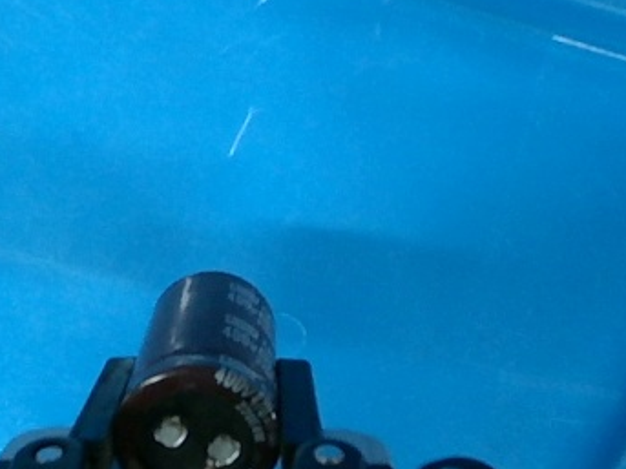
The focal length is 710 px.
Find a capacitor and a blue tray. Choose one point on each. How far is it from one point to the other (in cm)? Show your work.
Capacitor: pixel (203, 395), depth ≈ 12.5 cm
Blue tray: pixel (427, 172), depth ≈ 19.6 cm
Offset in the image plane ≈ 6.9 cm
Depth offset = 19.6 − 12.5 = 7.1 cm
Total distance = √(offset in the image plane² + depth offset²) = √(6.9² + 7.1²) = 9.9 cm
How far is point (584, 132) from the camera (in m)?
0.19
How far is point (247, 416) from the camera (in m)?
0.13
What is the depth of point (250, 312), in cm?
15.3
